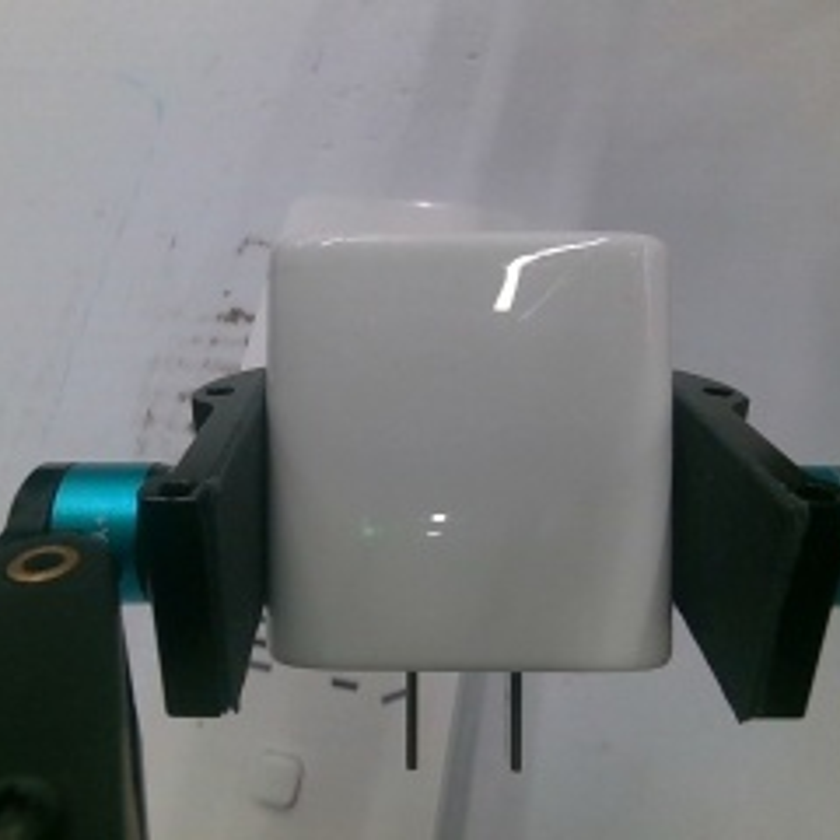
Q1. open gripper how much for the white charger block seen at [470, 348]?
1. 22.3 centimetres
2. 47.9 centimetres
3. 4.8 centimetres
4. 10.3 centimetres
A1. 3.

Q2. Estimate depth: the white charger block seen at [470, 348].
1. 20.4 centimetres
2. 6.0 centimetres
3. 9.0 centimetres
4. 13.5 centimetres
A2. 3.

